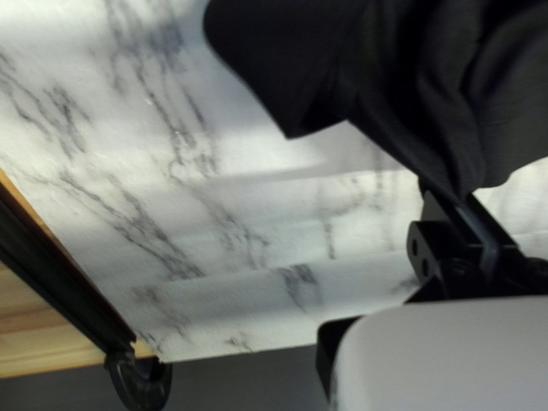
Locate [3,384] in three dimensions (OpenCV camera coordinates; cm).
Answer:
(-28.2, 18.7, 42.5)

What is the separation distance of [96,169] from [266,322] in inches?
8.60

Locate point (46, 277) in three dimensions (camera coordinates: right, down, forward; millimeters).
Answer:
(-144, 46, 258)

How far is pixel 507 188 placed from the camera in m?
0.255

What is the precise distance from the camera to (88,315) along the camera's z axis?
0.301m

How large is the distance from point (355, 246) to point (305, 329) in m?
0.136

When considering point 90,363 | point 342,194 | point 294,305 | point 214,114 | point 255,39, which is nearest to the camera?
point 255,39

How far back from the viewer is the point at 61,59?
163mm

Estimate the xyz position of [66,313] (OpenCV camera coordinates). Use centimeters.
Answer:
(-14.9, 7.7, 29.1)

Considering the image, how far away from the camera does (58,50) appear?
16.0 centimetres

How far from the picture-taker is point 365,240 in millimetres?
283

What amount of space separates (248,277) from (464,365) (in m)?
0.244

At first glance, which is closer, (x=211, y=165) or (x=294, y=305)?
(x=211, y=165)

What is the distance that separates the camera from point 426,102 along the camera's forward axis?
0.158m

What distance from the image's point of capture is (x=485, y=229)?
4.78 inches

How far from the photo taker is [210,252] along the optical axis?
274mm

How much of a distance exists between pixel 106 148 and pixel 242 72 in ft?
0.274

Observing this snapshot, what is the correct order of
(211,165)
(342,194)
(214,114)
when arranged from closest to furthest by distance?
(214,114) → (211,165) → (342,194)

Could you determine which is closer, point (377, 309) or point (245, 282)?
point (245, 282)

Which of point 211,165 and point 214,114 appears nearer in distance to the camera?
point 214,114

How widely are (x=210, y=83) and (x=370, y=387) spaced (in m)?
0.146

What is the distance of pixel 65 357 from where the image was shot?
1.261ft
